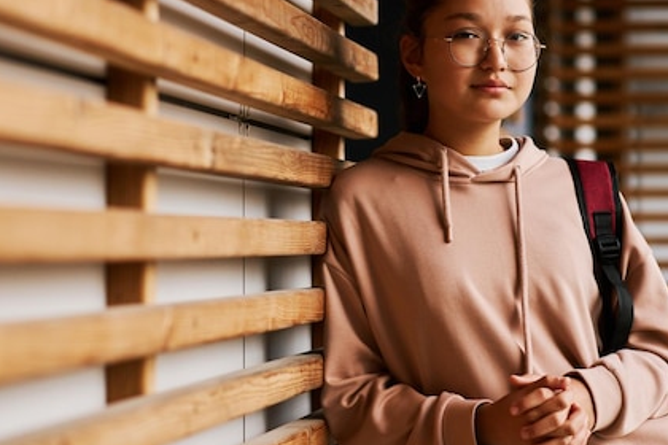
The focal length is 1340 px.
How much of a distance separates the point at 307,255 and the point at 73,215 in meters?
1.07

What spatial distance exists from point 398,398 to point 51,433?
2.92 ft

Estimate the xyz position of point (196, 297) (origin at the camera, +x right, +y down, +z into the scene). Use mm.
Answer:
(-168, 92, 1642)

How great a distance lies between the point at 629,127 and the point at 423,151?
3297 mm

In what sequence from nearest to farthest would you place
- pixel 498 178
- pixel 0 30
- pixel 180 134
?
pixel 0 30 → pixel 180 134 → pixel 498 178

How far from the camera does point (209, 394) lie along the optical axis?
4.87 ft

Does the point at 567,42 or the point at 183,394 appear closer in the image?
the point at 183,394

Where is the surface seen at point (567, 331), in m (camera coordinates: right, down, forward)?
(0.34, 0.16, 1.99)

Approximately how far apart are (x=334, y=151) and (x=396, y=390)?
0.50 m

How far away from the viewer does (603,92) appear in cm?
521

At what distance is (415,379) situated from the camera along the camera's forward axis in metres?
2.01

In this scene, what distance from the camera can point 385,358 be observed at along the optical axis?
2020 millimetres

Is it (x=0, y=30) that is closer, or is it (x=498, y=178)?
(x=0, y=30)

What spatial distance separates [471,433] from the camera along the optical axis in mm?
1830

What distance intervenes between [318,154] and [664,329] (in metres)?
0.60

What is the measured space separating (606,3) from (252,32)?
12.0ft

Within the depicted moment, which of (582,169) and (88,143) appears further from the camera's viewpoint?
(582,169)

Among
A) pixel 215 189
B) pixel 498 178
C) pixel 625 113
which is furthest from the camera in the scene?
pixel 625 113

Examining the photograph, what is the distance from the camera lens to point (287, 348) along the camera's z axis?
6.79 feet

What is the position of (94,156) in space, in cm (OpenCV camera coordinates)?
(-21, -6, 117)

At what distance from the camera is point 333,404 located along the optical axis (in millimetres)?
2001

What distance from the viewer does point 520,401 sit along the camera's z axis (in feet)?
5.88

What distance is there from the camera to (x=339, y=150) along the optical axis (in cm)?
231
